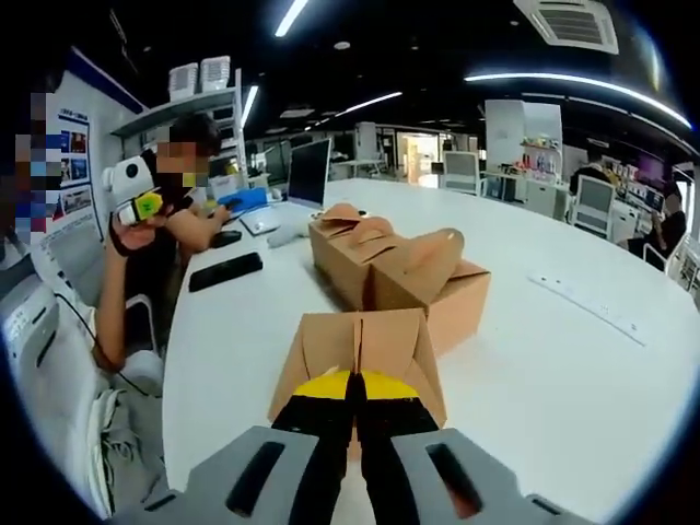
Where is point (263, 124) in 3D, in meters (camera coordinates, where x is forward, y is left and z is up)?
(4.978, 2.441, 3.738)

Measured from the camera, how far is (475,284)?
200 mm

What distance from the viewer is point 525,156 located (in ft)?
8.586

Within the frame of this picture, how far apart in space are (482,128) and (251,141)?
231.43 inches

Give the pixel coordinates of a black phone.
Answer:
[224, 270]

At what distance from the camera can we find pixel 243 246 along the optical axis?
57.3cm

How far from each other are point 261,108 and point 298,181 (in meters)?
5.099

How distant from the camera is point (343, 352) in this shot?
0.133 metres

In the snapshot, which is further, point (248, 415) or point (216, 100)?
point (216, 100)

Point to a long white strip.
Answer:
[591, 306]

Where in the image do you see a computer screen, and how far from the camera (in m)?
(310, 172), 0.789 m

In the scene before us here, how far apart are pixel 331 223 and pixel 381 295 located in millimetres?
175

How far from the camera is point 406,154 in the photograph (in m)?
5.367

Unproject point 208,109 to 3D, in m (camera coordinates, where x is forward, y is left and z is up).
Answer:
(1.729, 1.615, 1.705)

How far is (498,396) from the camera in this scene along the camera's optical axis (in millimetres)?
163

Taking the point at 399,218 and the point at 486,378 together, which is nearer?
the point at 486,378

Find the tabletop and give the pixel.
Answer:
(547,372)

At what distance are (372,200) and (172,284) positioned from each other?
0.890 m

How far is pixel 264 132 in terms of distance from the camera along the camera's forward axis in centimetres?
514.4

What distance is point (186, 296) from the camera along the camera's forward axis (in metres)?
0.360

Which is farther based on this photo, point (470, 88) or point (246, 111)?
point (246, 111)
